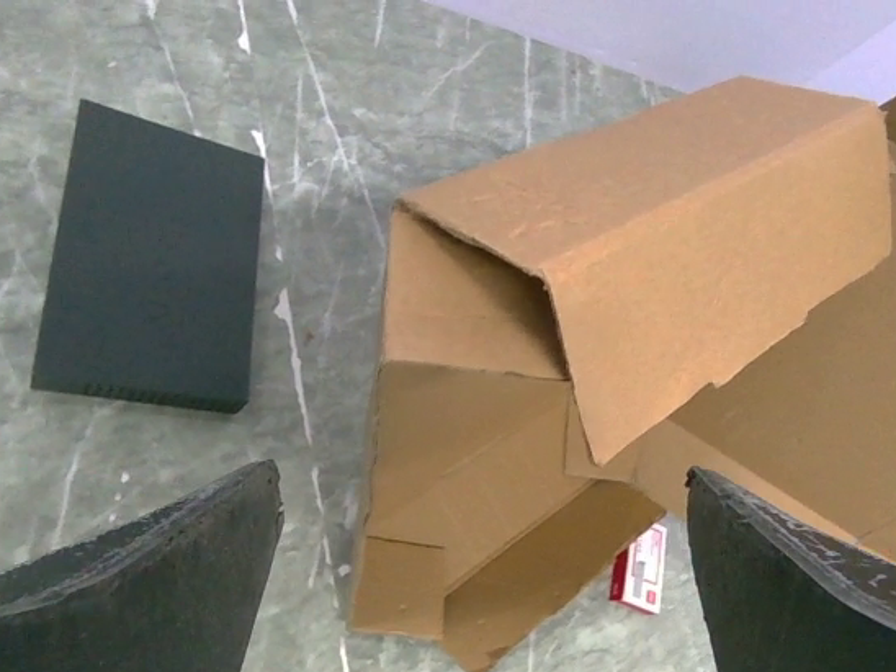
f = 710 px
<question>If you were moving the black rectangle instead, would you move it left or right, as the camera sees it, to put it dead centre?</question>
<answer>right</answer>
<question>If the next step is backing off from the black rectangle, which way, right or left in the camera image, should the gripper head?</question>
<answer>right</answer>
